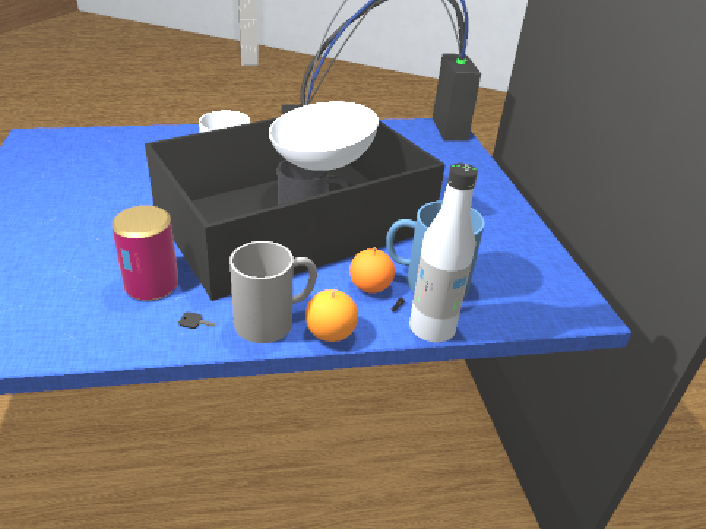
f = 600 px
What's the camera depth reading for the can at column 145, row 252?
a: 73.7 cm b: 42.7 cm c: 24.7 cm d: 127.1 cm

a

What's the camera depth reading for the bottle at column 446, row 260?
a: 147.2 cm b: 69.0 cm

b

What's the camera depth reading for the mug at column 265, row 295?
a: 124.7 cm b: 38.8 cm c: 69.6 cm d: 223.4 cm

c

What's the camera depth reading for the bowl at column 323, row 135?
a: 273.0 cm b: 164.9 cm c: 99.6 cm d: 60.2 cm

c

